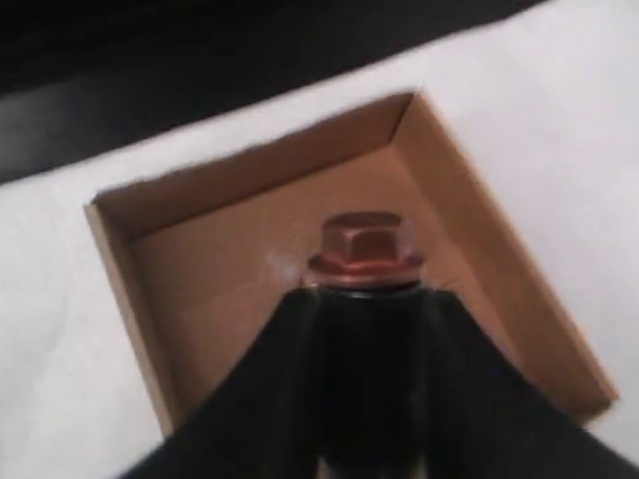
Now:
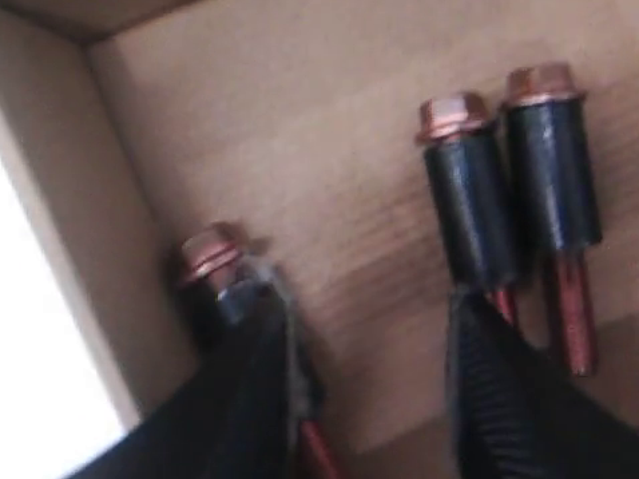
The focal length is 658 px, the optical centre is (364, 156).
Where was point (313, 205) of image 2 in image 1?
hidden
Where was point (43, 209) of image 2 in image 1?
[127, 314]
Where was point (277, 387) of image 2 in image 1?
on the gripper
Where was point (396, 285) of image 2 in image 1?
hidden
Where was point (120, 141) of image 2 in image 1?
[144, 295]
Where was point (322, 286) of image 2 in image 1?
hidden
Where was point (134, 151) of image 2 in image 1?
[151, 302]
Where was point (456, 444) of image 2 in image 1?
on the gripper
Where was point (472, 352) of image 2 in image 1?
on the gripper
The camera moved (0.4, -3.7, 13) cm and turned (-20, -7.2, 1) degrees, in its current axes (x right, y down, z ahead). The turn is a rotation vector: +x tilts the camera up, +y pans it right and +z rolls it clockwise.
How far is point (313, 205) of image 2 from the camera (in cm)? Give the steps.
Same point in image 1: hidden, so can't triangulate
Depth ≈ 16.7 cm
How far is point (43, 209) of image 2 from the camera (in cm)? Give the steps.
Same point in image 1: (127, 314)
Lens distortion: small
With the camera's turn undone = (127, 314) rotated by (20, 7.2, -1) degrees = (222, 83)
Shift in x = 222 - 43 = 179 px
Pixels from centre = 222 - 364 = -142 px
Depth = (focal length × move right - pixels from centre × move ahead) / shift = (658 × 0.4 - (-142) × 13) / 179 = (263.2 - (-1846)) / 179 = 2109.2 / 179 = 11.8 cm
